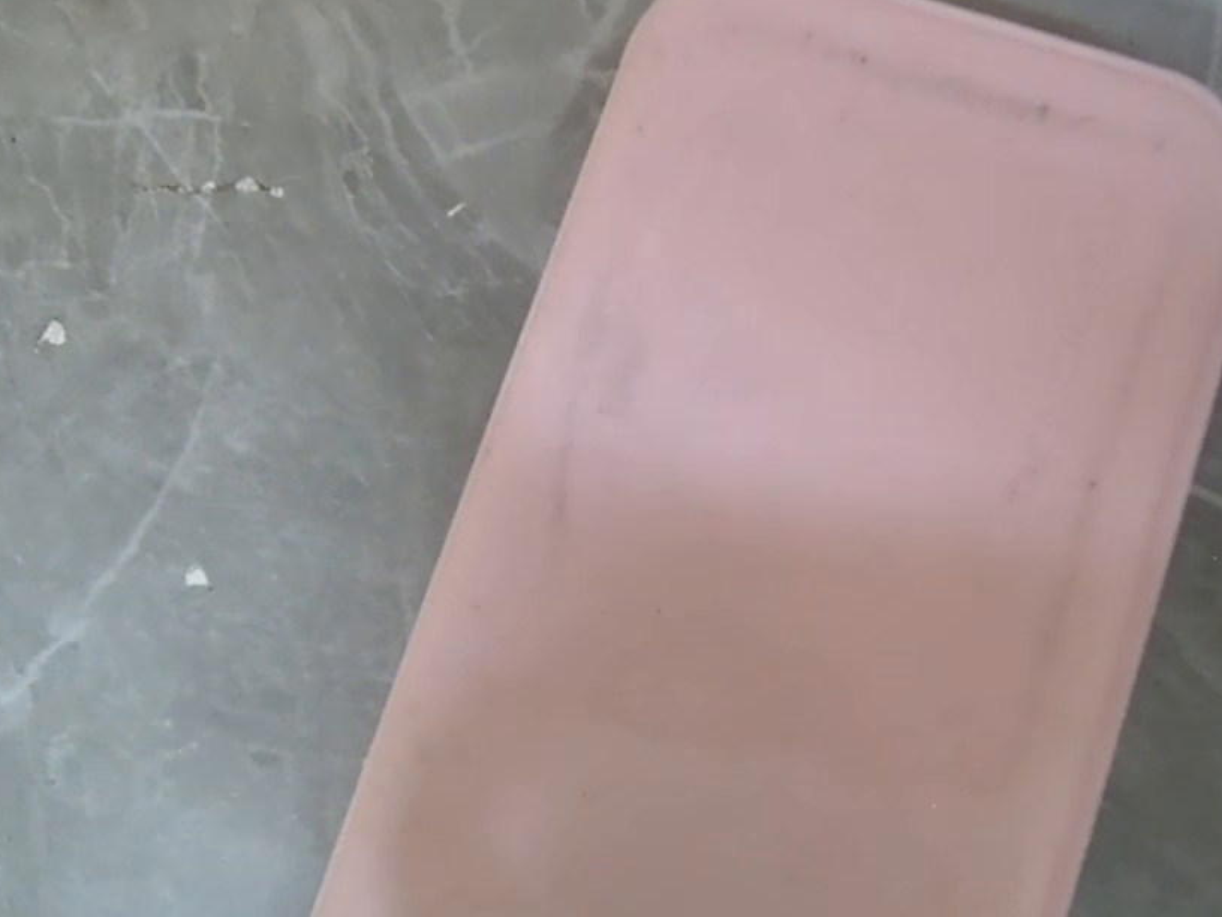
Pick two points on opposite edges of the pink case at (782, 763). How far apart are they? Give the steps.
True size ≈ 10.9 cm
Edge pixels: (413, 643), (1079, 861)
Size in pixels = √((1079 − 413)² + (861 − 643)²) = 701 px
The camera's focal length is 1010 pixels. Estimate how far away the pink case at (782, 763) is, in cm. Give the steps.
Distance = focal length × true size ÷ size in pixels = 1010 × 10.9 ÷ 701 = 15.7 cm
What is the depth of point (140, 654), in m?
0.175
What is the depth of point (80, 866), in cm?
17.1
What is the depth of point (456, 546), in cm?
17.1
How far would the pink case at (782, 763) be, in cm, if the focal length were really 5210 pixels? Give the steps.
Distance = focal length × true size ÷ size in pixels = 5210 × 10.9 ÷ 701 = 81.0 cm
